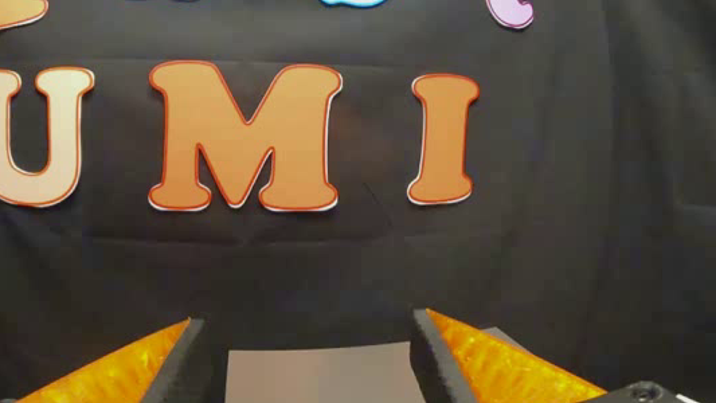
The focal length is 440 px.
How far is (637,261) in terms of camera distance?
1037 millimetres

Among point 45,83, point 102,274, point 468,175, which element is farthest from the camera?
point 468,175

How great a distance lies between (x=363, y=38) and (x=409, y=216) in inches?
17.60

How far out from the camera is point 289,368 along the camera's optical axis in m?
0.513

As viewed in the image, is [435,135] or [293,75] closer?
[293,75]

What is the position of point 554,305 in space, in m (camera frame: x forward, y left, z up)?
(1.107, -0.543, -0.342)

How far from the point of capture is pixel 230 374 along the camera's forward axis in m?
0.486

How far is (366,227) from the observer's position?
0.928 meters

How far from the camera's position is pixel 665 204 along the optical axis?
38.06 inches

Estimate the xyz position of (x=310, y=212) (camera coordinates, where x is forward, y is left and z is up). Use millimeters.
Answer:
(891, 94, -28)

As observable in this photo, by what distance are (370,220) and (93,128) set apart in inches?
23.92

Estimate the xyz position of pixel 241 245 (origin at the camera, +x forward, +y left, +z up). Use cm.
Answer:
(86.4, 23.2, -10.5)

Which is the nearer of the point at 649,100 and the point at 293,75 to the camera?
the point at 293,75

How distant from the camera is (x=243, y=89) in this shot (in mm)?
806

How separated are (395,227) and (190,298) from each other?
0.468 metres

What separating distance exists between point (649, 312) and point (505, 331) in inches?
16.78

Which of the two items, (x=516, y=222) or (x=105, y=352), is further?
(x=516, y=222)

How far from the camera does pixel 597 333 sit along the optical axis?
1.125 m

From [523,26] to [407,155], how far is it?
1.652 ft

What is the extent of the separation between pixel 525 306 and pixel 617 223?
0.372 metres

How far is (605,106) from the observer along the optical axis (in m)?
1.072

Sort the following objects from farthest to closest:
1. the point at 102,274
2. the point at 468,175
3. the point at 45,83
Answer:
1. the point at 468,175
2. the point at 102,274
3. the point at 45,83

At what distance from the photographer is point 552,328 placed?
3.680 ft
